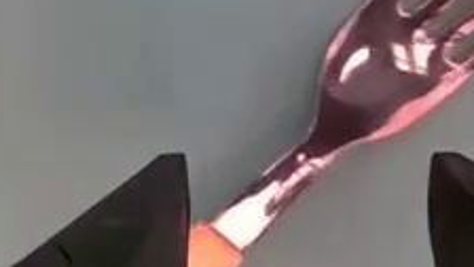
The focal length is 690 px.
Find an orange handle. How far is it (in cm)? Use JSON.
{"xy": [214, 257], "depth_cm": 13.2}
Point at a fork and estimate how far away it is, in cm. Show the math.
Position in the image: (403, 54)
Edge pixels: (364, 0), (440, 102)
Apparent size = sqrt((440 - 364)**2 + (102 - 0)**2) = 127 px
Real size ~ 2.4 cm
Distance = focal length * real size / apparent size = 690 * 2.4 / 127 = 13.0 cm
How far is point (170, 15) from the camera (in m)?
0.12
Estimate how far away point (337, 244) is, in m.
0.14
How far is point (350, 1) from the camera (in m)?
0.12
